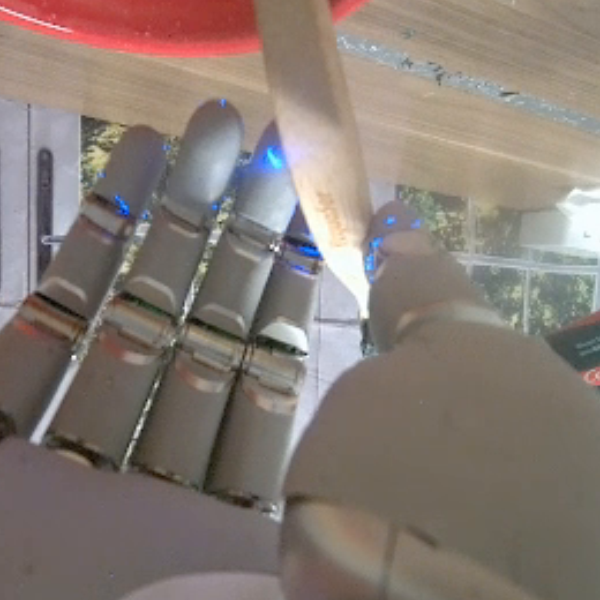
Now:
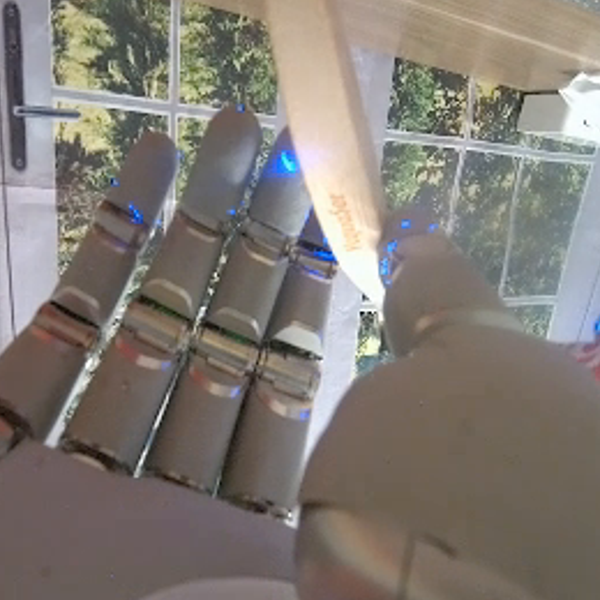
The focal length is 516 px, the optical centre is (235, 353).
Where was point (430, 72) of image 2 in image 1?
[430, 196]
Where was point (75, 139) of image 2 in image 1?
hidden
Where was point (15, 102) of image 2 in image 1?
[43, 233]
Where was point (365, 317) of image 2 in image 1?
hidden
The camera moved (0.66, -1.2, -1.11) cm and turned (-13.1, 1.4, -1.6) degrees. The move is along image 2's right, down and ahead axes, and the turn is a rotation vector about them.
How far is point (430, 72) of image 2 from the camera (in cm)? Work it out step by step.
Same point in image 1: (430, 196)
Lens distortion: small, but non-square pixels can throw off triangulation
Estimated depth: about 60.9 cm
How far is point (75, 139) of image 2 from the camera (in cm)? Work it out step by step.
Same point in image 1: hidden, so can't triangulate
Estimated depth: about 49.0 cm
